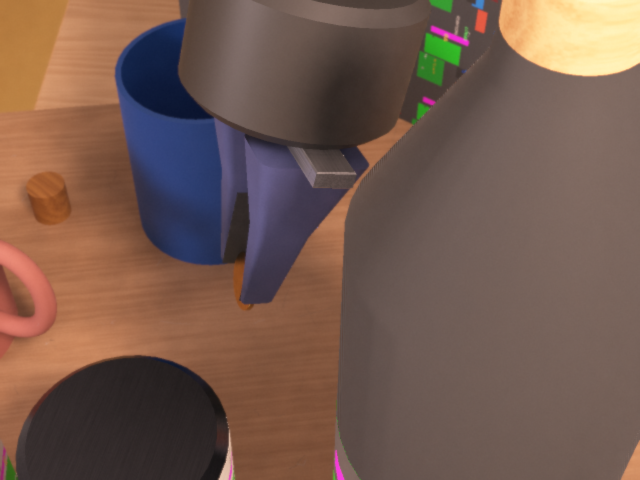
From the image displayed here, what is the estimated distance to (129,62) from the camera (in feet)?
1.659

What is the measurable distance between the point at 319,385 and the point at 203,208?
0.108 m

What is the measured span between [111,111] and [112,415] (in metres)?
0.316

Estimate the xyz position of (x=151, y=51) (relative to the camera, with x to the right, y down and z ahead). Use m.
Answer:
(-0.088, -0.099, 0.520)

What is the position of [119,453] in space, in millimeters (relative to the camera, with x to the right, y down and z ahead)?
(-69, 73, 340)

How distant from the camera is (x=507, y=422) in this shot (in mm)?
224

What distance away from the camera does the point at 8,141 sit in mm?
606

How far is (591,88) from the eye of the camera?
0.188 metres

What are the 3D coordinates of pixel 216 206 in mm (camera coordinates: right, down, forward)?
(-53, -17, 508)

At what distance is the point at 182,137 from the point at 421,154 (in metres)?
0.270

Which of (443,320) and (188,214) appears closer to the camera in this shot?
(443,320)

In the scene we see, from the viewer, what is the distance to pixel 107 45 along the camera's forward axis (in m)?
0.672

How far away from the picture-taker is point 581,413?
0.221 m

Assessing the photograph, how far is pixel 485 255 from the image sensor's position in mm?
206

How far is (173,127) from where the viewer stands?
46.9 centimetres

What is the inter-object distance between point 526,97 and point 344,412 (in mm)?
119

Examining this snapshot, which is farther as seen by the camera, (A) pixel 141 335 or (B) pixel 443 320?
(A) pixel 141 335

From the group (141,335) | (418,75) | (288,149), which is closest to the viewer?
(288,149)

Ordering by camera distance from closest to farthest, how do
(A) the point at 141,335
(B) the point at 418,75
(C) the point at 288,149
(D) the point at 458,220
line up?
(D) the point at 458,220
(C) the point at 288,149
(A) the point at 141,335
(B) the point at 418,75

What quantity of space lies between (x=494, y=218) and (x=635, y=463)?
0.302 metres

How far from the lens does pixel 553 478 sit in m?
0.243

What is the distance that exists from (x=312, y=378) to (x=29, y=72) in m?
1.598

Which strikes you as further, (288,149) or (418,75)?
(418,75)
